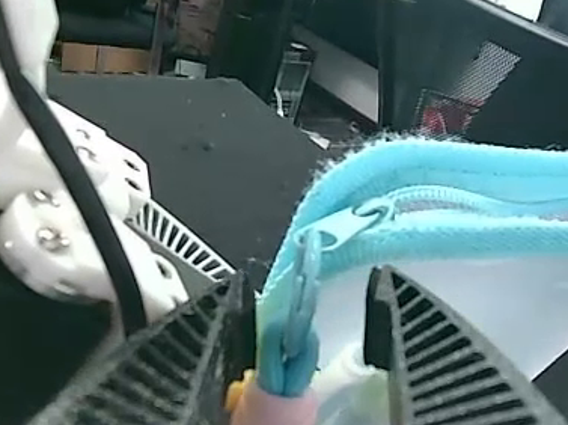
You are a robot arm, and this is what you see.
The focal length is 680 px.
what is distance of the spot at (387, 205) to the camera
about 15.8 cm
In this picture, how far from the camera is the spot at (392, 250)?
about 15.2 cm
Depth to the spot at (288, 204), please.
about 52.5 cm
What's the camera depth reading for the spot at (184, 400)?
about 9.5 cm
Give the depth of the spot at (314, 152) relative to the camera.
about 61.4 cm
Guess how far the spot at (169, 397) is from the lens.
about 9.6 cm
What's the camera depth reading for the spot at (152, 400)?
about 9.4 cm
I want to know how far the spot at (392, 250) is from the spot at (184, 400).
about 7.0 cm
